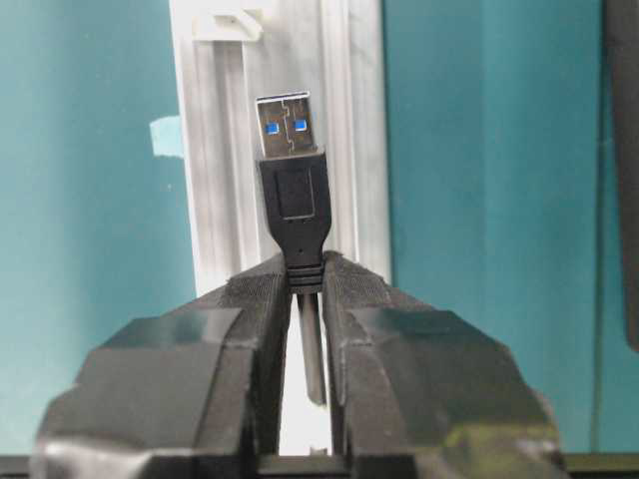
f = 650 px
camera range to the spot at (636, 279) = 24.0 centimetres
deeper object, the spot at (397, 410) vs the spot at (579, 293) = The spot at (579, 293)
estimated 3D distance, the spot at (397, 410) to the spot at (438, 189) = 16.8 centimetres
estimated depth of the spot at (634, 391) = 25.8 centimetres
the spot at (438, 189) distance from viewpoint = 22.7 centimetres
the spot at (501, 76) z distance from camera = 22.5 centimetres
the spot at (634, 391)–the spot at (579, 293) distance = 5.0 centimetres
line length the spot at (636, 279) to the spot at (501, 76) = 9.1 centimetres
